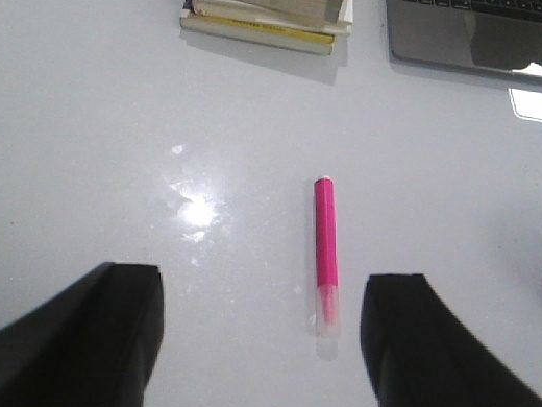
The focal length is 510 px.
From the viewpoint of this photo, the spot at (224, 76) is 480 millimetres away.
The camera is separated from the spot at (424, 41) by 530 millimetres.
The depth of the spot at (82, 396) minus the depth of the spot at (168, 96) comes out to -379 millimetres.
